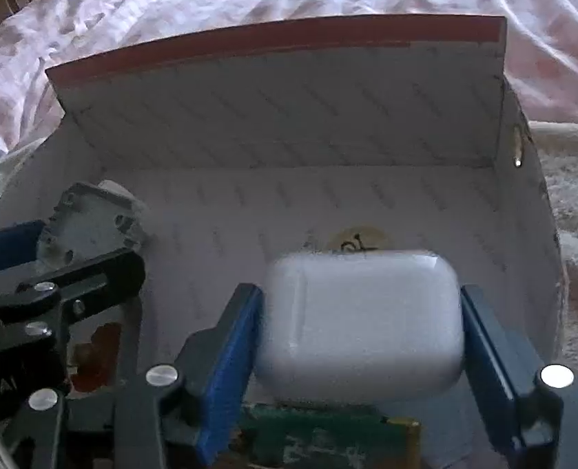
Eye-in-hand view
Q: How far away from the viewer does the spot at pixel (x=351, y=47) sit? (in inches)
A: 6.8 in
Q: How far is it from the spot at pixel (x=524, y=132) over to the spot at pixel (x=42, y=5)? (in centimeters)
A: 78.8 cm
